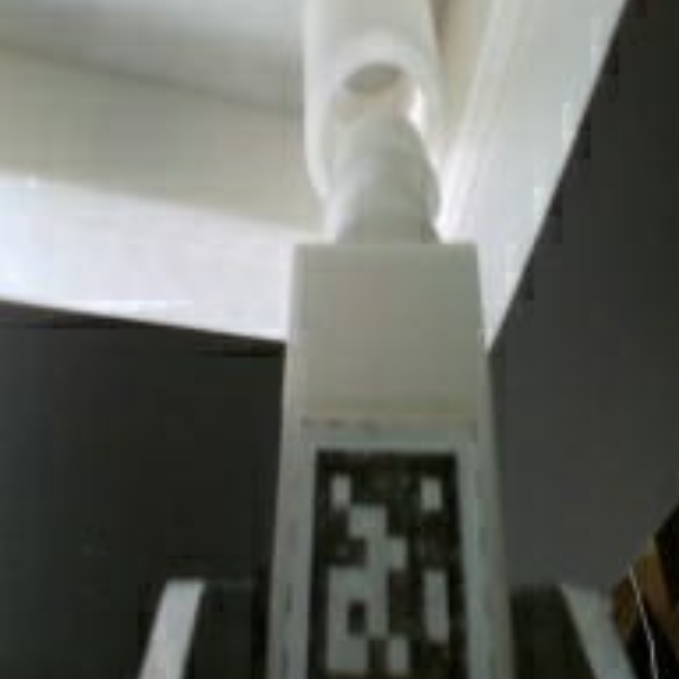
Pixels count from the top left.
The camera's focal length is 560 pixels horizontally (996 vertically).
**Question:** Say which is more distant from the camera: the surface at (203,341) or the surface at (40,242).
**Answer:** Probably the surface at (203,341).

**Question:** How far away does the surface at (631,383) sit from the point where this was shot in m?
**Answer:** It's 0.229 m away.

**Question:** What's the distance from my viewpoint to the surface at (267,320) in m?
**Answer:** 0.157 m, roughly.

